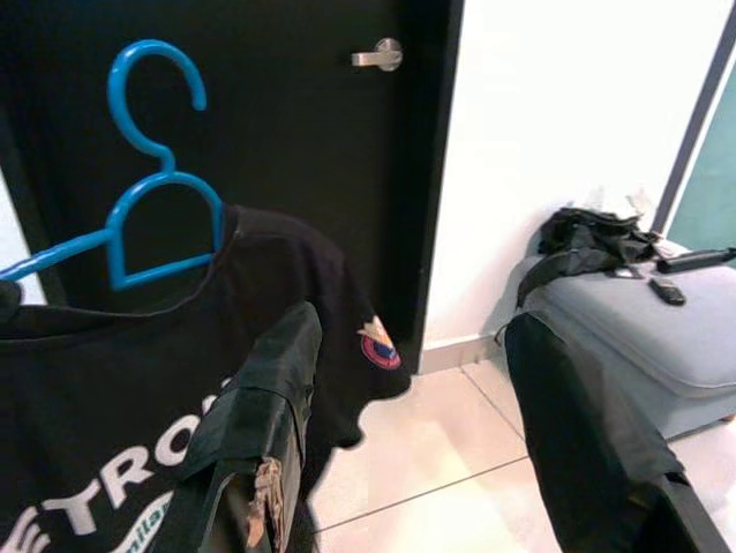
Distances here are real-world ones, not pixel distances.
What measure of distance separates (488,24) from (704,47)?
0.639m

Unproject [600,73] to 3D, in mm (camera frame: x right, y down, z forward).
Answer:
(526, -460, 1038)

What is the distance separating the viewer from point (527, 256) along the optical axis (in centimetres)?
121.7

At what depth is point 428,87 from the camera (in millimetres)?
919

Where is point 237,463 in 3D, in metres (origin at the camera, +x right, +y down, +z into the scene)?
(-0.018, 0.025, 0.064)

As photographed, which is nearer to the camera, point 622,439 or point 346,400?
point 622,439

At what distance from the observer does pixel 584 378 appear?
3.04 inches

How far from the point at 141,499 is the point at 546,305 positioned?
1.025 meters

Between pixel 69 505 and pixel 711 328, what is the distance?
1.112 meters

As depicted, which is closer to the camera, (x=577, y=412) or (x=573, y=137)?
(x=577, y=412)

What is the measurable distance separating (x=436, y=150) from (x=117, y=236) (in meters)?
0.810

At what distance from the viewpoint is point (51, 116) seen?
29.10 inches

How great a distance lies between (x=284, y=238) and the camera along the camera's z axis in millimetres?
316

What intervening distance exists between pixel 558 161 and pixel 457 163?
0.934 feet

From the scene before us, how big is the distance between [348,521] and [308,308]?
0.918 metres

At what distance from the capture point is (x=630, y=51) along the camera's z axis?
104.2cm

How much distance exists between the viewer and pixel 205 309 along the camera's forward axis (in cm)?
28.5

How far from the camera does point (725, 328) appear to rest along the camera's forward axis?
0.954m

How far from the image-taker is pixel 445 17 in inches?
33.38

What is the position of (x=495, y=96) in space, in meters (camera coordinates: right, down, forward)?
(0.268, -0.379, 0.968)

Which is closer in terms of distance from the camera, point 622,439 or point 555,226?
point 622,439

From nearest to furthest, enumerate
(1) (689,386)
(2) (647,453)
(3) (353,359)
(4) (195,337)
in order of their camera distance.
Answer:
(2) (647,453)
(4) (195,337)
(3) (353,359)
(1) (689,386)

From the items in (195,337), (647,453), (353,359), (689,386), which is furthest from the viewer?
(689,386)
